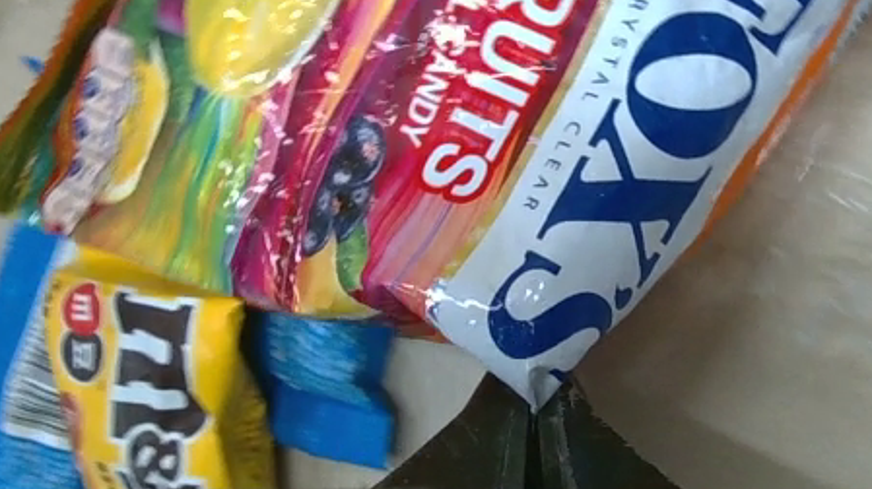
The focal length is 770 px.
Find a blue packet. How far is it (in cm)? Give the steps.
Location: (321, 367)
Edge pixels: (261, 383), (387, 398)
Apparent span = sqrt((387 - 261)^2 + (398 - 383)^2) = 127 px
True span ≈ 2.9 cm
Depth = focal length * true span / apparent span = 770 * 2.9 / 127 = 17.6 cm
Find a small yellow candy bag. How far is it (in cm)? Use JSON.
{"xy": [166, 412], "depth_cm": 15.9}
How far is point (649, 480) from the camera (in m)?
0.085
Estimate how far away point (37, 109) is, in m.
0.152
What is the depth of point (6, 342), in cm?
18.9
